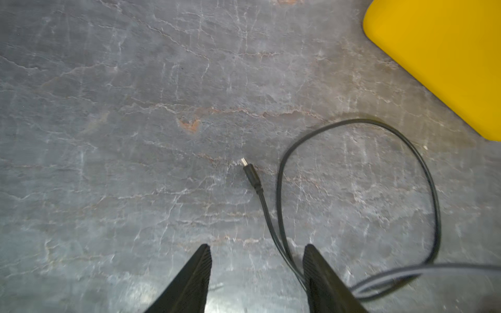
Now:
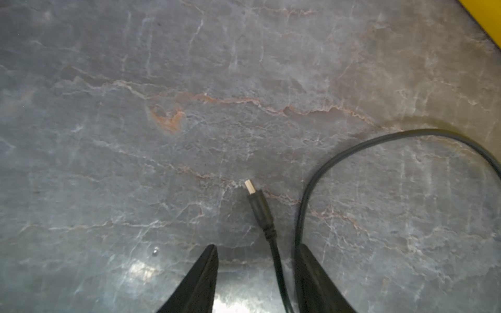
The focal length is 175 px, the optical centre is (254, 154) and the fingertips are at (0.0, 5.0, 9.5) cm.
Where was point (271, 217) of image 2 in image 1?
[259, 180]
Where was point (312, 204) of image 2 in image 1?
[286, 173]
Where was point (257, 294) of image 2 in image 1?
[254, 235]
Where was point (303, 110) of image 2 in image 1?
[275, 114]
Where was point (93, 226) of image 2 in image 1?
[145, 195]
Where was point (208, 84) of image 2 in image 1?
[214, 102]
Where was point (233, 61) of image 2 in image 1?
[229, 86]
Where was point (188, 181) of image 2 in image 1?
[204, 162]
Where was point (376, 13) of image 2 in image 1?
[317, 50]
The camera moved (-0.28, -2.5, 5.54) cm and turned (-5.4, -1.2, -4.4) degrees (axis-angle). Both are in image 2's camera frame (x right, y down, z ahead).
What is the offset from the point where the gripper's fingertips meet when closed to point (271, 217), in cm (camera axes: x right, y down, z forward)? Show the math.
Match in image 1: (259, 180)
Lens distortion: small
With the camera's turn undone = (259, 180) rotated by (5.4, 1.2, 4.4) degrees = (261, 164)
Parallax in y = 164 - 217 = -53 px
Pixels from centre = 164 - 154 = 10 px
Depth = (focal length * move down - pixels from centre * move ahead) / parallax = (175 * (-2.5) - 10 * 5.54) / (-53) = (-437.5 - 55.4) / (-53) = -492.9 / (-53) = 9.3 cm
Right of the camera: about 0.9 cm
Down from the camera: about 3.1 cm
Offset = (right, down, depth) - fingertips = (0.9, 3.1, 9.3) - (0.0, 5.0, 9.5) = (0.9, -1.9, -0.2) cm
Would closing now pinch that exact spot? no
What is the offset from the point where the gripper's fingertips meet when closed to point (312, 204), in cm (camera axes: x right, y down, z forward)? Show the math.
Match in image 1: (286, 173)
Lens distortion: small
With the camera's turn undone = (286, 173) rotated by (5.4, 1.2, 4.4) degrees = (289, 159)
Parallax in y = 159 - 204 = -45 px
Pixels from centre = 159 - 154 = 5 px
Depth = (focal length * move down - pixels from centre * move ahead) / parallax = (175 * (-2.5) - 5 * 5.54) / (-45) = (-437.5 - 27.7) / (-45) = -465.2 / (-45) = 10.3 cm
Right of the camera: about 3.4 cm
Down from the camera: about 2.7 cm
Offset = (right, down, depth) - fingertips = (3.4, 2.7, 10.3) - (0.0, 5.0, 9.5) = (3.4, -2.3, 0.8) cm
Would closing now pinch that exact spot? no
